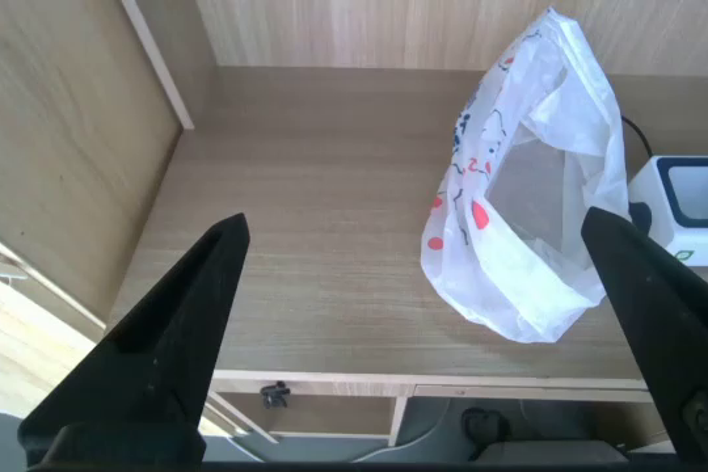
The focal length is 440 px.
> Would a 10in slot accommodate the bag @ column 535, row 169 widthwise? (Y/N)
Y
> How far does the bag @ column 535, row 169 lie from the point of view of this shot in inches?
about 21.1in
